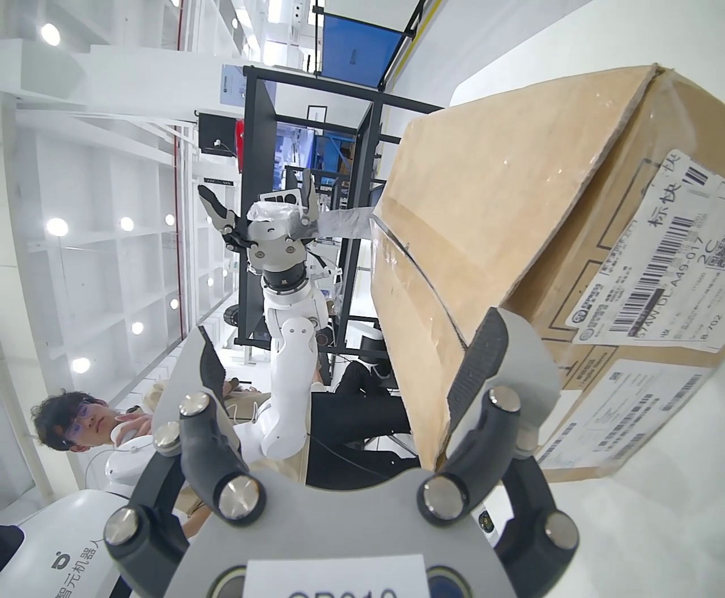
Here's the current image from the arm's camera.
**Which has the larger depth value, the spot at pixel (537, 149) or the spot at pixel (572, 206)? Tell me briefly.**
The farther one is the spot at pixel (537, 149).

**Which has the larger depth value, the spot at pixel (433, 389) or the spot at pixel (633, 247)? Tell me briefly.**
The farther one is the spot at pixel (433, 389).

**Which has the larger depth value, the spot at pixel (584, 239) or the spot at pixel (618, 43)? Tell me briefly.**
The farther one is the spot at pixel (618, 43).

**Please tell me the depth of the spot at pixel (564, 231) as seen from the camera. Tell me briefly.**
Roughly 11.0 cm from the viewpoint.

